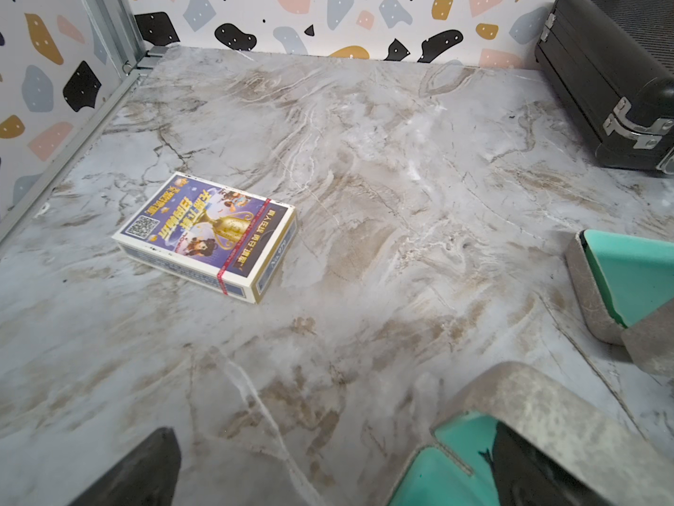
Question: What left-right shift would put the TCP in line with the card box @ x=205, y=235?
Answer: left 0.074 m

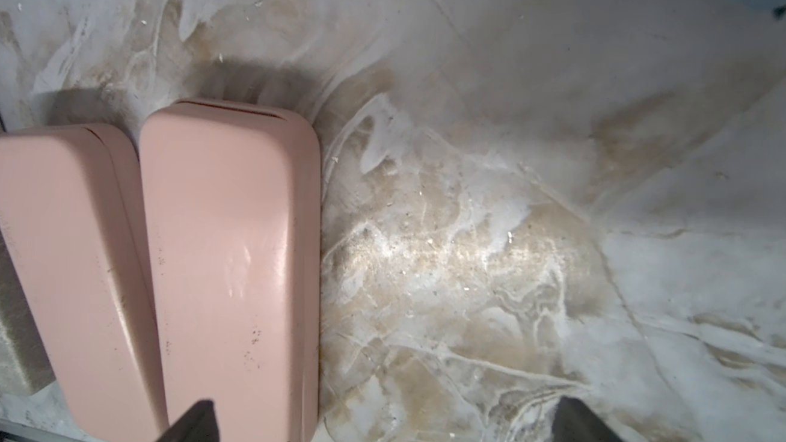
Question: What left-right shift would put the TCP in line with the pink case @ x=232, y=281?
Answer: left 0.063 m

